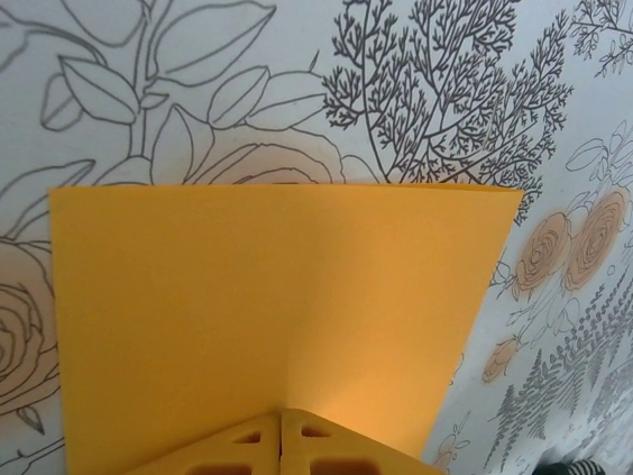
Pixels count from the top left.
<question>Give the horizontal offset in the image from the fingertips to the orange-yellow paper sheet at pixel (217, 305). Use centimeters. Reply in plain English.</question>
<answer>1.0 cm left, approximately.</answer>
<question>In the wrist-mounted camera's picture, how far above or below the tool's aim does the orange-yellow paper sheet at pixel (217, 305) appear (centimeters)? Reply in plain English.</question>
<answer>Move 3.6 cm up.</answer>
<question>how far away is the orange-yellow paper sheet at pixel (217, 305) from the camera in this shot
Use centimeters. Reply in plain English.</question>
<answer>It's about 7.0 cm away.</answer>
